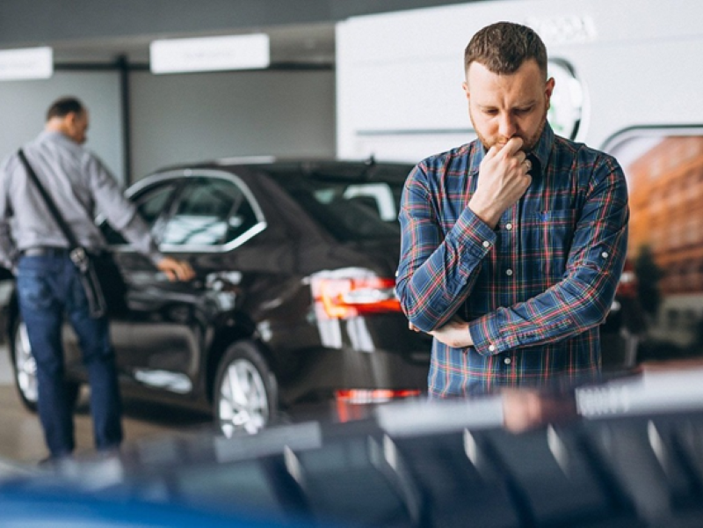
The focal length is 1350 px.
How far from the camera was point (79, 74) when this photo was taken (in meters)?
18.2

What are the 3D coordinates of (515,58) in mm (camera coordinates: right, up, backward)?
(332, 416, -2746)

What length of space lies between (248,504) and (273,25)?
1061 cm

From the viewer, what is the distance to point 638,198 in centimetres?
1142

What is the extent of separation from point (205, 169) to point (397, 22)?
400 centimetres

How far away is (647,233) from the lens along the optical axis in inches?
455

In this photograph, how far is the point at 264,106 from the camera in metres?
20.3

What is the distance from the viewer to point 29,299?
666 centimetres

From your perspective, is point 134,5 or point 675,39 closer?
point 675,39

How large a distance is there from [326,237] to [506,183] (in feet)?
11.6

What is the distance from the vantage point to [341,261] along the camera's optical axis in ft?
19.8

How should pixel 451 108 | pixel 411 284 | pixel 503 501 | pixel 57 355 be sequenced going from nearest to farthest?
pixel 503 501 → pixel 411 284 → pixel 57 355 → pixel 451 108

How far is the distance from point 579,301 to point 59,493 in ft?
5.32

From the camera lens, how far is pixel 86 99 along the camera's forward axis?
18176 mm

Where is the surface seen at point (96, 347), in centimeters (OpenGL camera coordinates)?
(-129, -42, -683)

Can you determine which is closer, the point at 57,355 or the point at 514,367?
the point at 514,367

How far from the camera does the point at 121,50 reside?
17090 mm

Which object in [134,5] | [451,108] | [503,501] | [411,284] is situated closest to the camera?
[503,501]

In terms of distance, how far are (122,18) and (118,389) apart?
21.7 ft

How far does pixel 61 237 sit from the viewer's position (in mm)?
6694

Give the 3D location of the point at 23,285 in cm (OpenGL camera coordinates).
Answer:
(-162, -11, -668)

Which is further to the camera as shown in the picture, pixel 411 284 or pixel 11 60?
pixel 11 60

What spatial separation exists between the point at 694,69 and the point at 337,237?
372 cm
